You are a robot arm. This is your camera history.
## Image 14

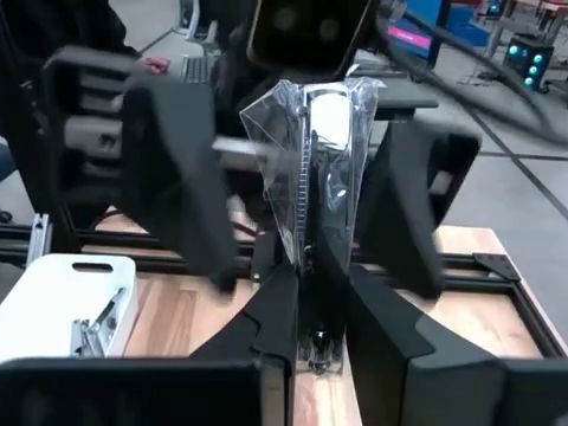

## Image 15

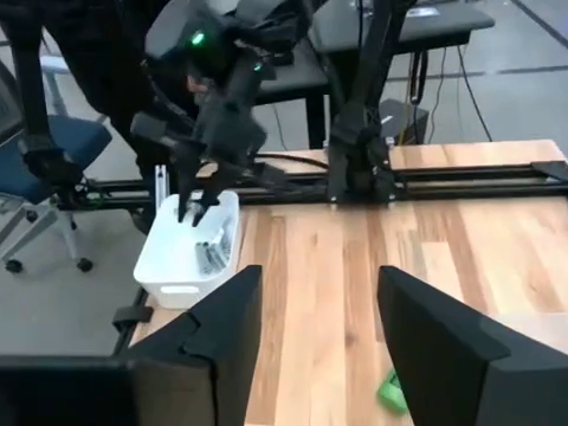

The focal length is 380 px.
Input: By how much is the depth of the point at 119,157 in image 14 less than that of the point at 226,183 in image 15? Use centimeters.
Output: 30 cm
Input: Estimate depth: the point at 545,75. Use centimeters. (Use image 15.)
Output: 280 cm
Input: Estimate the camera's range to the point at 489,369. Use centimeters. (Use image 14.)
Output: 4 cm
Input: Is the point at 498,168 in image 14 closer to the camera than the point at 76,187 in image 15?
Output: no
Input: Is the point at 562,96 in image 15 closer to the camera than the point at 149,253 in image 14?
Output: no
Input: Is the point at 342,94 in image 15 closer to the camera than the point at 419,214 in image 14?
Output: no
